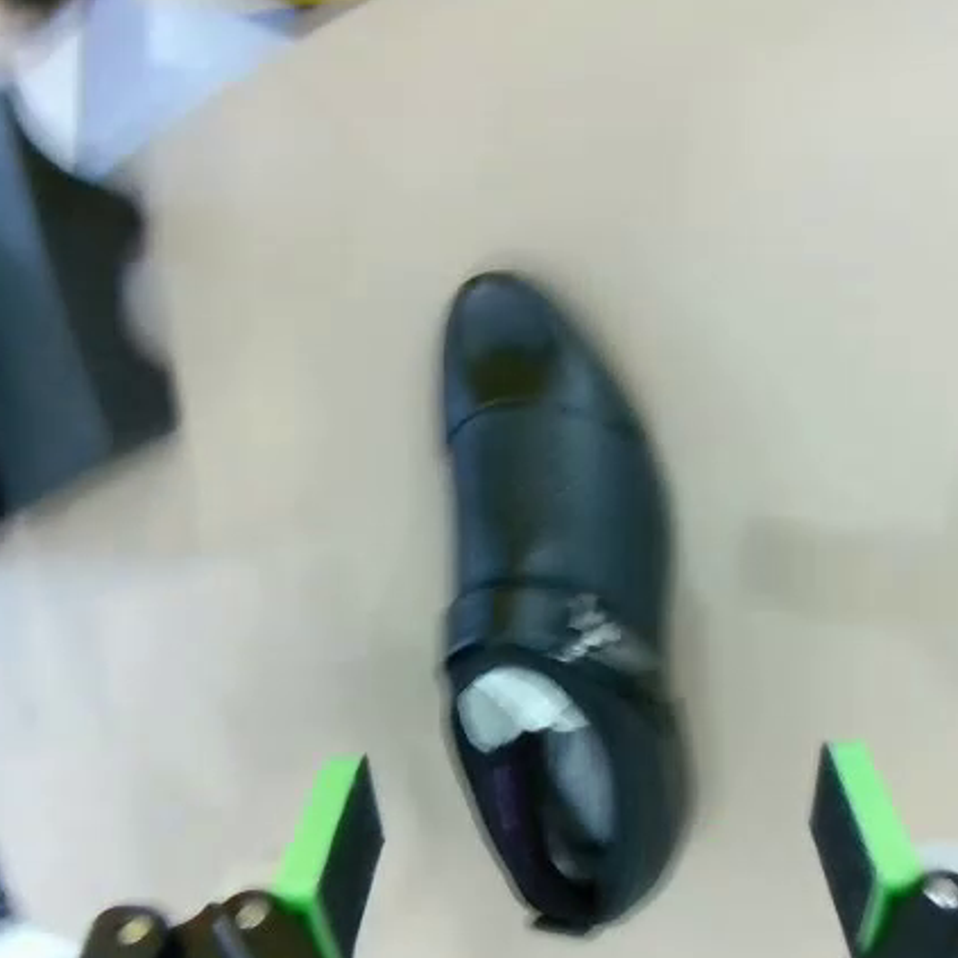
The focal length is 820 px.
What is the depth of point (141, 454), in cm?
47.6
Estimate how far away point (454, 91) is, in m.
0.37
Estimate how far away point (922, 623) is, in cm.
32.1
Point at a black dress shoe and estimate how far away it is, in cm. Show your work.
Location: (567, 737)
Endpoints: (451, 608), (664, 595)
Span in the image = √((664 - 451)² + (608 - 595)²) = 213 px
True span ≈ 8.5 cm
Distance from the camera = focal length · true span / span in the image = 820 · 8.5 / 213 = 32.7 cm
